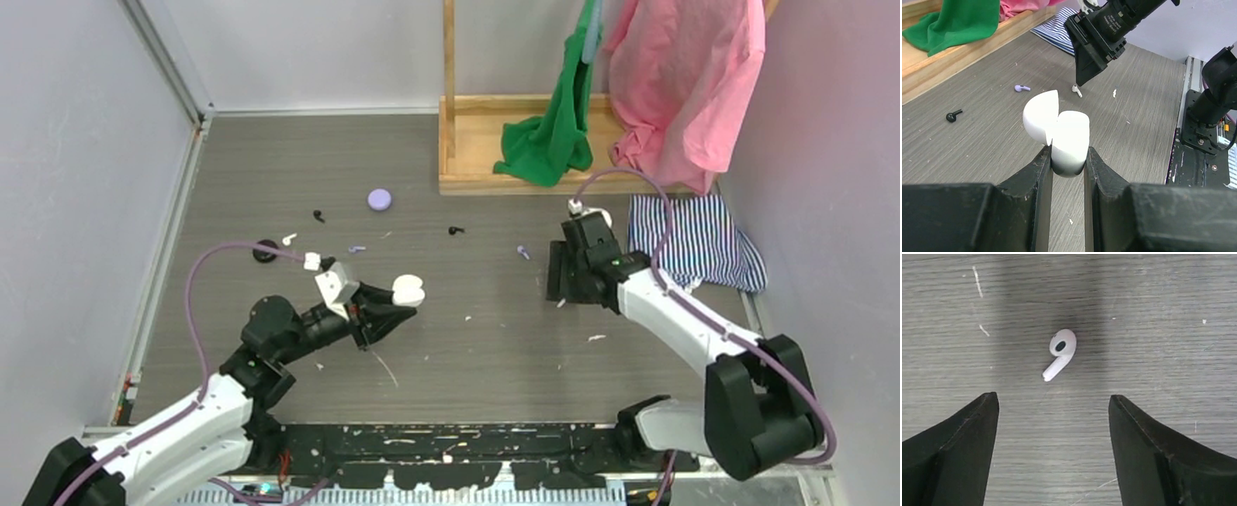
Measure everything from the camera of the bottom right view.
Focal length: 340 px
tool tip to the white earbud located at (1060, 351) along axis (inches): 1.3
